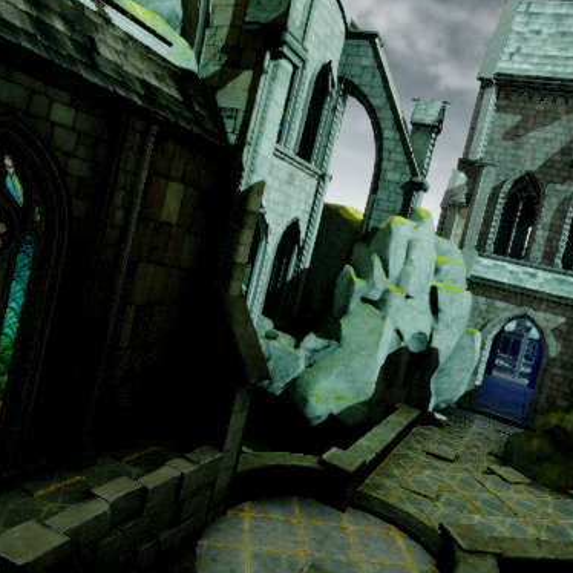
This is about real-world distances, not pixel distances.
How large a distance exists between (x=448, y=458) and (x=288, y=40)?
13387mm

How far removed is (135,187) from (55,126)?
1.43m

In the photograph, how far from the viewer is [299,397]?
1833cm

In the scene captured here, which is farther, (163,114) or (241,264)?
(241,264)

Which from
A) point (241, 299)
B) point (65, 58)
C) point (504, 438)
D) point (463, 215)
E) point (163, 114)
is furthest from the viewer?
point (463, 215)

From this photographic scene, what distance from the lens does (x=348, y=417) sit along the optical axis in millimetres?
17417

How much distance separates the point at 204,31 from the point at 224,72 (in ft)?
3.64

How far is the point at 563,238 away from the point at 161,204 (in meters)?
19.9

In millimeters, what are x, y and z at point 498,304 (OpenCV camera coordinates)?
(10175, 825, 22411)

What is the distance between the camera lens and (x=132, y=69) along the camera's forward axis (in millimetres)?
8188

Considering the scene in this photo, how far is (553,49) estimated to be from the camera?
889 inches

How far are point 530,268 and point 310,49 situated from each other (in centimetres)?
1399

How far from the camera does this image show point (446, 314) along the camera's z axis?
19.6 metres

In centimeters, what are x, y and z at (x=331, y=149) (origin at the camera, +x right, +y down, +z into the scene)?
(211, -615, 2174)

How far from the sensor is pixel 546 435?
1680cm

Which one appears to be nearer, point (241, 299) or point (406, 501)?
point (241, 299)

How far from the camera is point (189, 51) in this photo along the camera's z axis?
990 cm

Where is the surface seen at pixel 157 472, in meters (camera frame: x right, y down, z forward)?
(-2.10, 3.09, 8.50)

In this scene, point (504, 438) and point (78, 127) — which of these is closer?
point (78, 127)

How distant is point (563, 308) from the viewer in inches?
830

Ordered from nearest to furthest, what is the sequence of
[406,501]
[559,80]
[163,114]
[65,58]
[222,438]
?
1. [65,58]
2. [163,114]
3. [222,438]
4. [406,501]
5. [559,80]

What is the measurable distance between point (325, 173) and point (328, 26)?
5.93 metres

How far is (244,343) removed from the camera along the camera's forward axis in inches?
386
